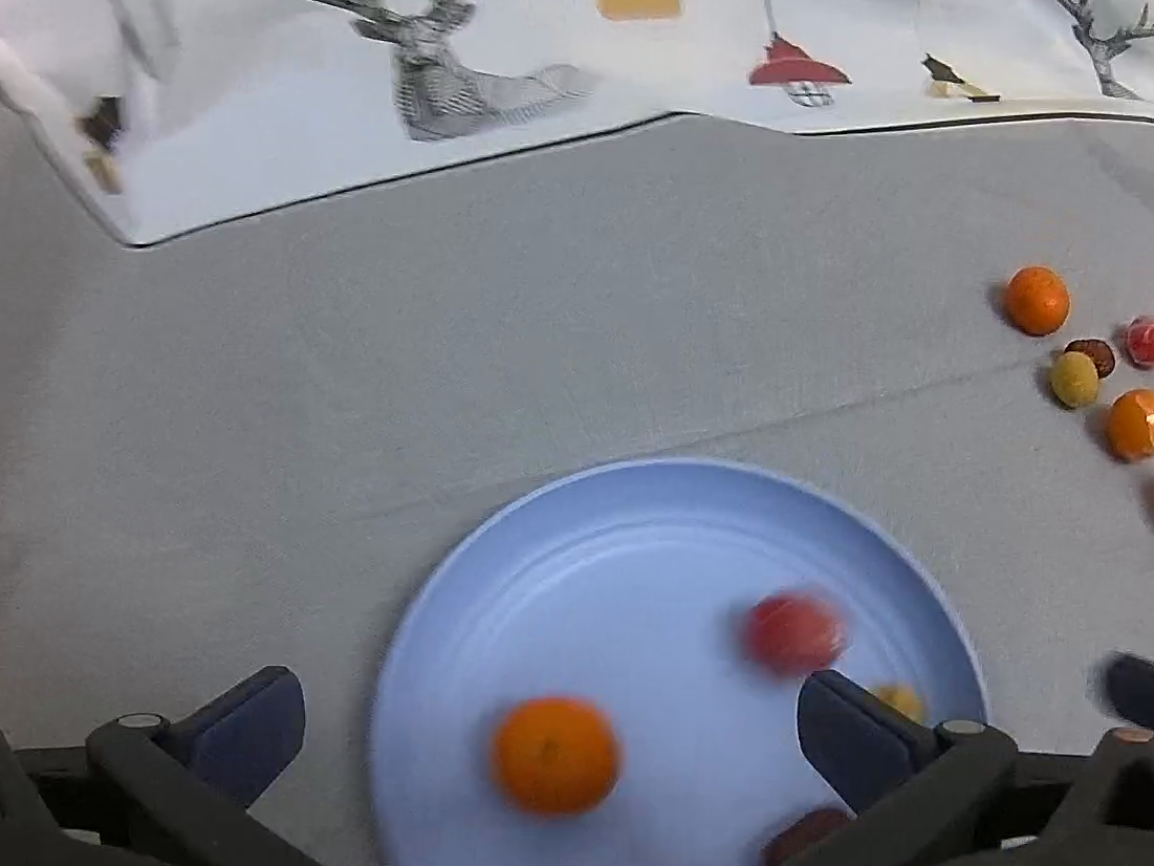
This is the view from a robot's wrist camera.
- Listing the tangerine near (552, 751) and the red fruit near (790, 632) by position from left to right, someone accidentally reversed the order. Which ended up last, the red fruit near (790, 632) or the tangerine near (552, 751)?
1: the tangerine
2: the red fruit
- 1
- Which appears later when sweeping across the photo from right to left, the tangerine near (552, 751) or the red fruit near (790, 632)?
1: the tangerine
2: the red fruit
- 1
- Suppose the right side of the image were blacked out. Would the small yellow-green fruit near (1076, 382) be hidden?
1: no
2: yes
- 2
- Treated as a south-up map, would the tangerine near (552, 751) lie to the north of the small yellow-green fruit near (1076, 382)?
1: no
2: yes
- 2
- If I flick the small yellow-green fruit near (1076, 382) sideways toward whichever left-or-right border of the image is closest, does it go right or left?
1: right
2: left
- 1
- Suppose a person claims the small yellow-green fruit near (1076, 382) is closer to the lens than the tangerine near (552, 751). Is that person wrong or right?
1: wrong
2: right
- 1
